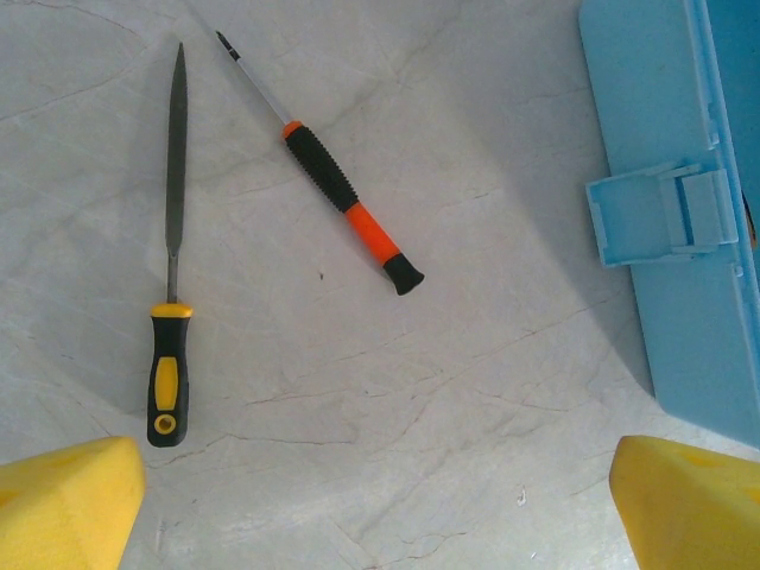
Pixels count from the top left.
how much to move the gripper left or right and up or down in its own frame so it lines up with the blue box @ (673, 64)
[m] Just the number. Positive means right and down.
[0.131, -0.071]
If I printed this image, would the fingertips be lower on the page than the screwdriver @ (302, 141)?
yes
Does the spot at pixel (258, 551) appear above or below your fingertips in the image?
below
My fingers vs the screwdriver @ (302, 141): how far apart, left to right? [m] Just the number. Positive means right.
-0.032
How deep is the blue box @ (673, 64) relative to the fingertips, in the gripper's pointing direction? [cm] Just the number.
15.6
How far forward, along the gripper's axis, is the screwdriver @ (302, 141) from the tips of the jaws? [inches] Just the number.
5.9
